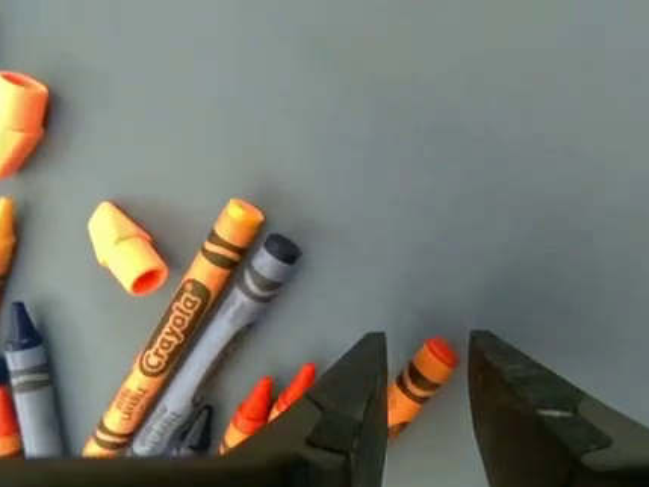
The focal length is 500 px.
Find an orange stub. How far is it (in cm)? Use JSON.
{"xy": [126, 254], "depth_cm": 11.2}
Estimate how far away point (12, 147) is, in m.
0.114
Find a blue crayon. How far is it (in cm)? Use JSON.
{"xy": [29, 365], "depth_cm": 12.7}
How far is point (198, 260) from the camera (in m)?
0.111
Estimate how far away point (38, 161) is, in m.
0.119
